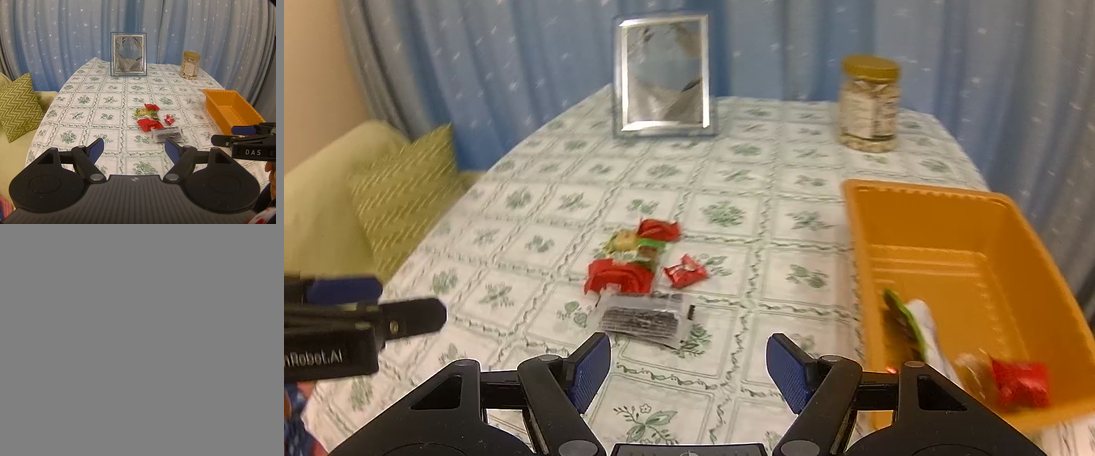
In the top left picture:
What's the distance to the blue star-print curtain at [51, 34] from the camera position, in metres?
That's 0.640 metres.

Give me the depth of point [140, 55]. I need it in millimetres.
Roughly 575 millimetres from the viewpoint.

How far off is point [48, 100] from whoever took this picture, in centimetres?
About 79.0 centimetres.

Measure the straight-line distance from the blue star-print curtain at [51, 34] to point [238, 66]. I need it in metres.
Looks like 1.603 metres.

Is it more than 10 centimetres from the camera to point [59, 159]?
no

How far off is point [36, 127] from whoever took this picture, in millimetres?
The camera is 707 millimetres from point [36, 127].

